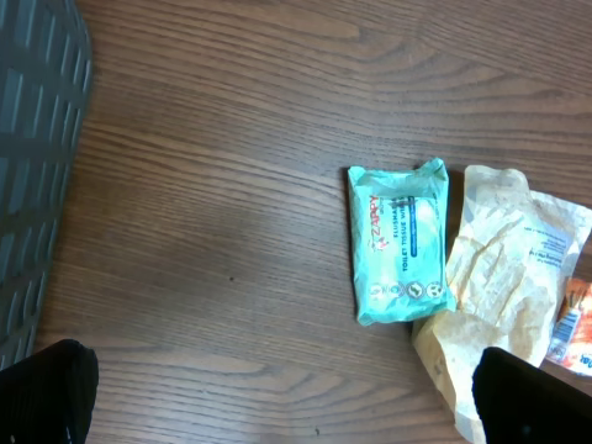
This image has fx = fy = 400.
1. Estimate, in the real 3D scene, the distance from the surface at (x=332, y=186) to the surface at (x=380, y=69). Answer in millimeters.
102 mm.
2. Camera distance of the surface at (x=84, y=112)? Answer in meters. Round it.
0.29 m.
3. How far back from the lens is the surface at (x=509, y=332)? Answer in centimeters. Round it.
33 cm.
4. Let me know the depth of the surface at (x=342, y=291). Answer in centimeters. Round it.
34 cm.
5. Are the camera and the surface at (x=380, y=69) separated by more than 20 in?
No.
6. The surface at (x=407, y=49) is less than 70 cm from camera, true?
Yes.
